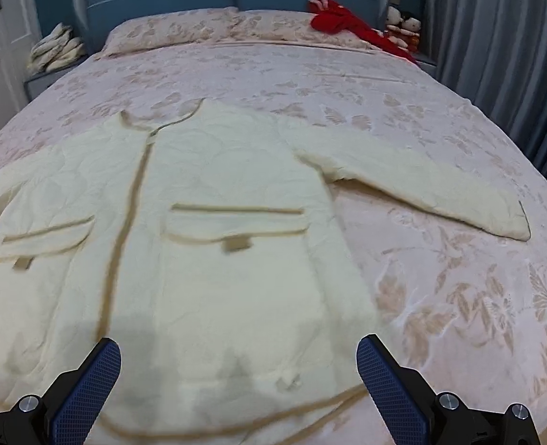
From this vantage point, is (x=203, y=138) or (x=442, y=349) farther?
(x=203, y=138)

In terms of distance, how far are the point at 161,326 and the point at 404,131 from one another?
0.627 m

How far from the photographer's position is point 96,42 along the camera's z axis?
131.7 cm

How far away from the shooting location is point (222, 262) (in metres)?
0.285

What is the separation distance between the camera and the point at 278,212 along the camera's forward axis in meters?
0.345

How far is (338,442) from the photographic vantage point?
0.191m

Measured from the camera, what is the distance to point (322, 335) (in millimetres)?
240

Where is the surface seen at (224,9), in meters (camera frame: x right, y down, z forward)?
(-0.223, -1.193, 1.305)

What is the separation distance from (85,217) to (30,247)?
89 mm

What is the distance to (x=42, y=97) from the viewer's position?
0.808 meters

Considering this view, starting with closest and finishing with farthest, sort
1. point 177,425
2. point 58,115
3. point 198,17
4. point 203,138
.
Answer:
point 177,425 < point 203,138 < point 58,115 < point 198,17

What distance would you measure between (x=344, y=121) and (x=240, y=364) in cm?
54.6

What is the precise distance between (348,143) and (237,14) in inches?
48.99

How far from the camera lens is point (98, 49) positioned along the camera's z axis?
1352 mm

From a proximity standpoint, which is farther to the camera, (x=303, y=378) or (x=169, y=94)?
(x=169, y=94)

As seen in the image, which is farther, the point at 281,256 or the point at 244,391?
the point at 281,256

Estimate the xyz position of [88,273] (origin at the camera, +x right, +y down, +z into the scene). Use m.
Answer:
(-0.198, 0.051, 0.268)

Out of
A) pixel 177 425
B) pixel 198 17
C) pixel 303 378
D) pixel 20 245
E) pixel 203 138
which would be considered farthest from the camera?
pixel 198 17

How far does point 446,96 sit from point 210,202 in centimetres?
106.8

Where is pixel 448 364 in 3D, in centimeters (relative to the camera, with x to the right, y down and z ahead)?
(18.6, 13.6, 23.9)

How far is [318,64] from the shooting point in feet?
3.170

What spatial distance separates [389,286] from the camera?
30.8cm

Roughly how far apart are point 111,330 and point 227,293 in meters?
0.115
